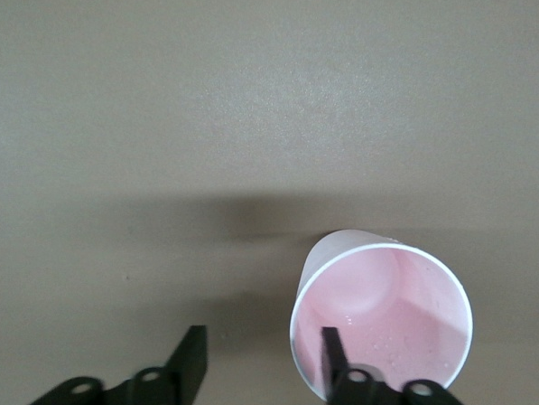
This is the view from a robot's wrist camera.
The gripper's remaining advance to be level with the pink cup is 0.034 metres.
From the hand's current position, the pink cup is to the right.
